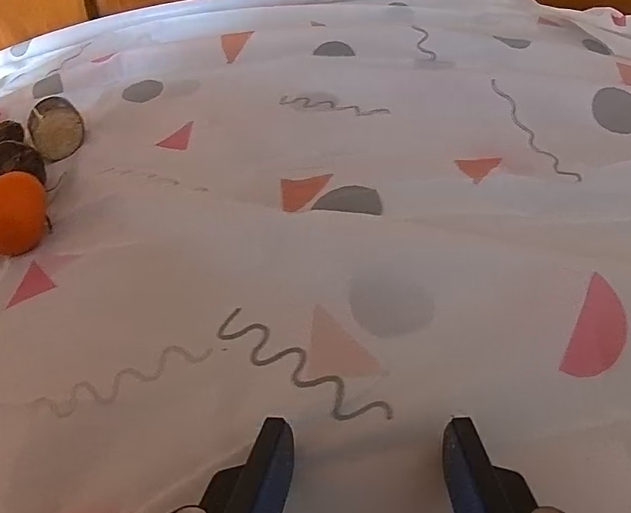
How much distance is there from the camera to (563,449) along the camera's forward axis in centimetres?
10.9

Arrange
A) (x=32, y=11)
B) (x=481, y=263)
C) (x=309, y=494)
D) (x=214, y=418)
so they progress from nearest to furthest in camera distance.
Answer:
(x=309, y=494), (x=214, y=418), (x=481, y=263), (x=32, y=11)

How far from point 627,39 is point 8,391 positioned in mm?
520

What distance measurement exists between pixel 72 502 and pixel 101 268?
3.95 inches

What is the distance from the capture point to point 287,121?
0.848 feet

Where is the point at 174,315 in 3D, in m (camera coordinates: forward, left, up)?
(0.162, 0.051, -0.020)

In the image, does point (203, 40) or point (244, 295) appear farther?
point (203, 40)

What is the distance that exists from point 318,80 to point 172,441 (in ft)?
0.796

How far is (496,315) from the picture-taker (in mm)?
145

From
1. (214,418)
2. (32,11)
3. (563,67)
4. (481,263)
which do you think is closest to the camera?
(214,418)

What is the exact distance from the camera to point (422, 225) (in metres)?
0.185

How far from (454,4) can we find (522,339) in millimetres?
378

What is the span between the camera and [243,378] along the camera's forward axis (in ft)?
0.463

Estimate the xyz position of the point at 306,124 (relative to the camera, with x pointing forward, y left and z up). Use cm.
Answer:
(25.6, 0.6, 7.5)

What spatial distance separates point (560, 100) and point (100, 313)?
251 mm

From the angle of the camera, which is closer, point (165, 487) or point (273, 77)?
point (165, 487)

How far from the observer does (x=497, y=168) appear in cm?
20.9

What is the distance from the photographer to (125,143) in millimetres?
262

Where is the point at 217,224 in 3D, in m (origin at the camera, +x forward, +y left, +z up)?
(0.196, 0.042, 0.014)

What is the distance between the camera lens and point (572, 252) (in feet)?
0.533

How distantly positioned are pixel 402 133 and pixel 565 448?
0.179m

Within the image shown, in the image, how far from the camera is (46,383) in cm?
14.3

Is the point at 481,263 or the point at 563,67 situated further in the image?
the point at 563,67
